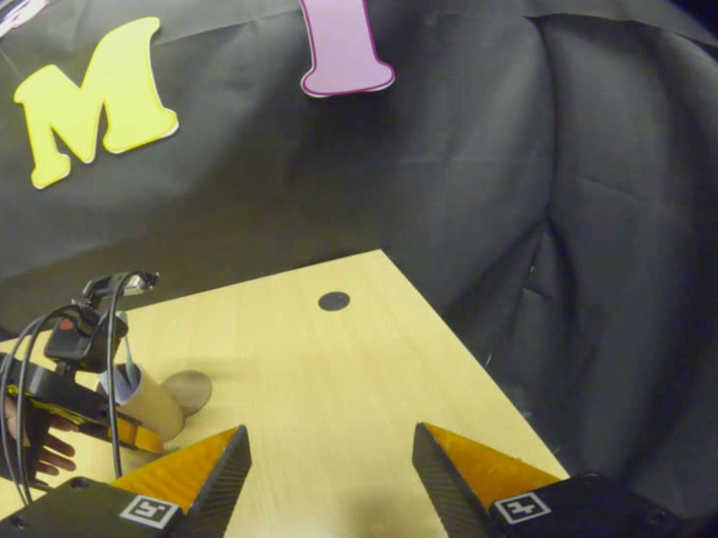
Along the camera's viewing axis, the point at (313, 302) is 577 mm out.
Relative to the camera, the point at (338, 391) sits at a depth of 396 mm.
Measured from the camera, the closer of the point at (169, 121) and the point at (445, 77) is the point at (169, 121).
